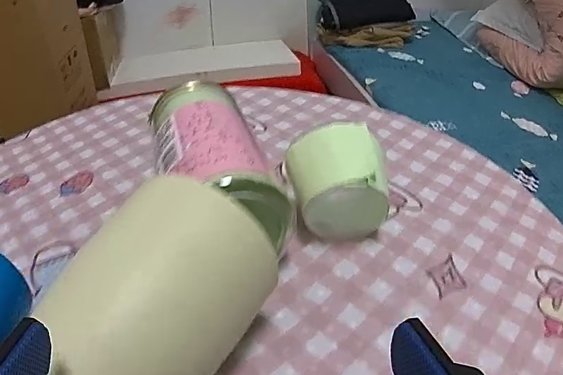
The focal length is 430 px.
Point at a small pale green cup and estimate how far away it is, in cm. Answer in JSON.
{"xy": [334, 168], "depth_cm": 23.0}
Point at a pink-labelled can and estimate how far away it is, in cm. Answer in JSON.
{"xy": [202, 136], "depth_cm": 23.8}
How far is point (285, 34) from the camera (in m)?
1.645
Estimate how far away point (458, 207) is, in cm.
27.0
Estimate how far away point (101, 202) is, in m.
0.316
